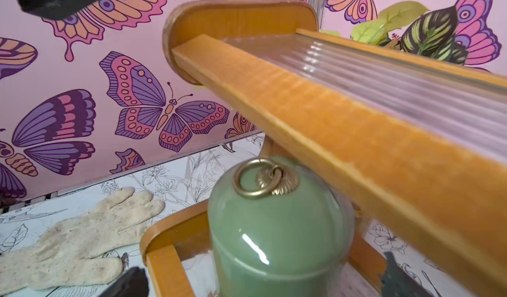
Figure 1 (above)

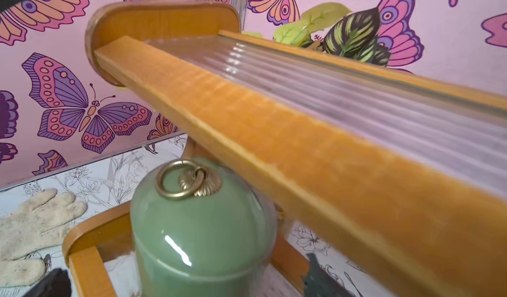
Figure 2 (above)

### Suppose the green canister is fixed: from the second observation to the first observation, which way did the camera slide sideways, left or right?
left

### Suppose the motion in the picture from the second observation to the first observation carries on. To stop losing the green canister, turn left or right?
right

